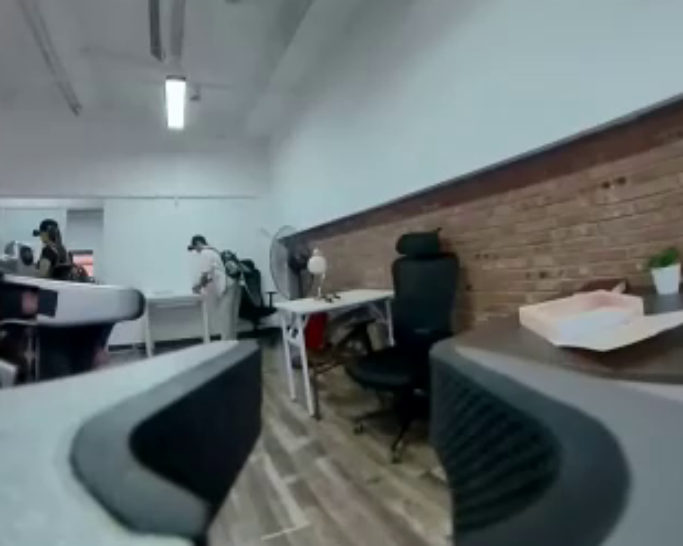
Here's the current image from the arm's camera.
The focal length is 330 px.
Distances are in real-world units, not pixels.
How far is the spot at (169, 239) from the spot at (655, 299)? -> roughly 4.95 m
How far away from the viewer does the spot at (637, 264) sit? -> roughly 1.11 m
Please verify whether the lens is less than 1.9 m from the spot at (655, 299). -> yes
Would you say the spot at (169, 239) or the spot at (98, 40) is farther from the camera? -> the spot at (169, 239)
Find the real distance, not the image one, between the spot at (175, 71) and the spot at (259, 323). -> roughly 3.33 m
